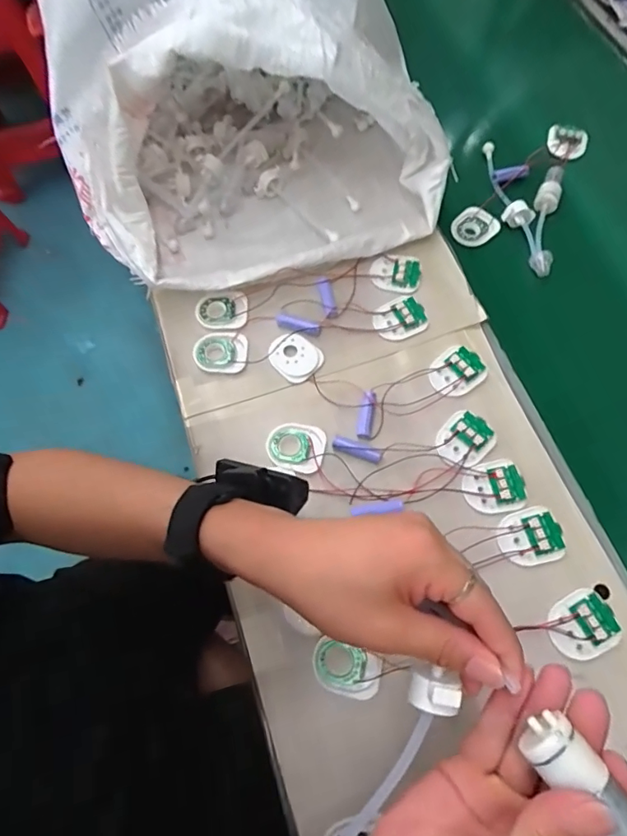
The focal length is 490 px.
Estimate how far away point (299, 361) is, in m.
0.52
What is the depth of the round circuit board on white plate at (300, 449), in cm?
48.8
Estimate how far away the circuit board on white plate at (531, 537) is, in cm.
44.6
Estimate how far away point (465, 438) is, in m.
0.48
